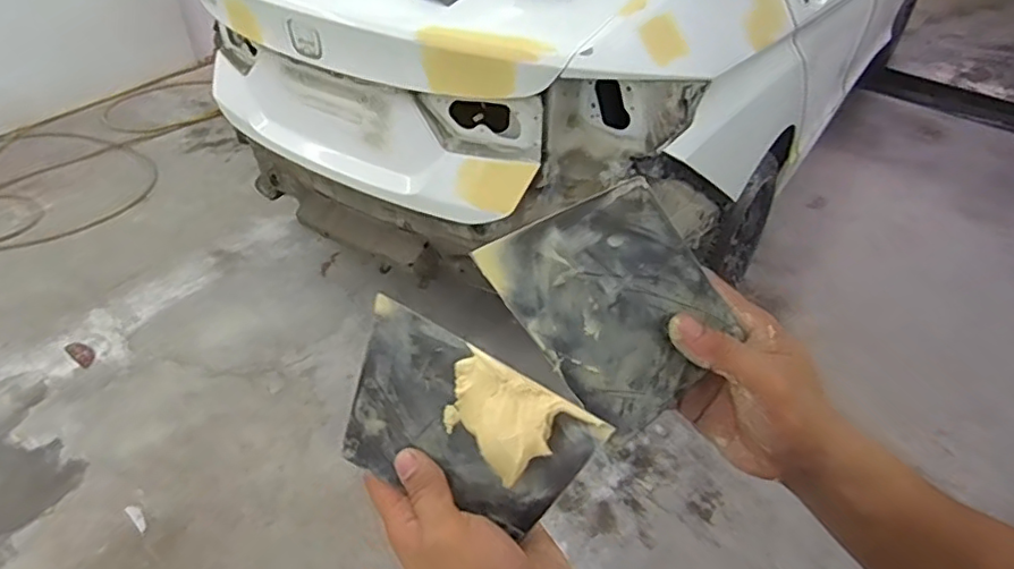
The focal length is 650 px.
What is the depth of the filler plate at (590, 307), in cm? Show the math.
Endpoints: (545, 217), (672, 409)
Physical size ≈ 12.8 cm
Size in pixels = √((672 − 545)² + (409 − 217)²) = 230 px
Distance = focal length × physical size / size in pixels = 650 × 12.8 / 230 = 36.2 cm
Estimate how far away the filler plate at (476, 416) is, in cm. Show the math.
Endpoints: (375, 297), (612, 432)
Physical size ≈ 14.7 cm
Size in pixels = √((612 − 375)² + (432 − 297)²) = 273 px
Distance = focal length × physical size / size in pixels = 650 × 14.7 / 273 = 35.0 cm
